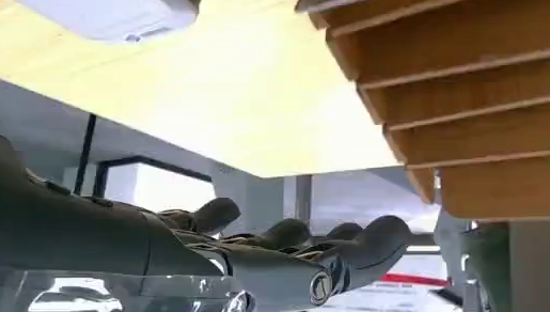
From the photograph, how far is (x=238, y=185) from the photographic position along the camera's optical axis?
65.78 inches

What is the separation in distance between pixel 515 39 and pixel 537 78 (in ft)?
0.077

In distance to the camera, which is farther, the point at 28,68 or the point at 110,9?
the point at 28,68

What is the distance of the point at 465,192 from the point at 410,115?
58mm

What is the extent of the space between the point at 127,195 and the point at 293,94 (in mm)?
3504

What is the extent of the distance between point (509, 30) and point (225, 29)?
0.757 ft

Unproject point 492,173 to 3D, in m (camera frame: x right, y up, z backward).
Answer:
(0.102, -0.008, -0.212)

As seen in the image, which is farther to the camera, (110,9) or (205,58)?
(205,58)

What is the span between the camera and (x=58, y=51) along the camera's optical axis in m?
0.391

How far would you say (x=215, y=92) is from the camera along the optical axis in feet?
1.484

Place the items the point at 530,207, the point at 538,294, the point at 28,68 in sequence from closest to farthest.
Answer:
the point at 530,207 → the point at 538,294 → the point at 28,68

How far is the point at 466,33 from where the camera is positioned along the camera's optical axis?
15.5 centimetres

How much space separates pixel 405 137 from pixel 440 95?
0.030 metres

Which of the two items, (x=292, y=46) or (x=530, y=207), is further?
(x=292, y=46)

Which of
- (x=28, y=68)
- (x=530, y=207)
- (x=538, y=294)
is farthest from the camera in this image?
(x=28, y=68)

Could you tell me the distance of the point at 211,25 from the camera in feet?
1.098

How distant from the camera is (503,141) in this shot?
7.29 inches

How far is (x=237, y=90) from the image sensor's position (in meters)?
0.445

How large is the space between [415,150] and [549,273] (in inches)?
6.98

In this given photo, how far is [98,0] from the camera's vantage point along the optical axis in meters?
0.265

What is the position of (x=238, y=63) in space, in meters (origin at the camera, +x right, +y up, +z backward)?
(-0.031, 0.079, -0.392)

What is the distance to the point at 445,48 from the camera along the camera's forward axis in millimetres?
159

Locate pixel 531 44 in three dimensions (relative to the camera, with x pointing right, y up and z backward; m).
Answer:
(0.082, 0.035, -0.141)
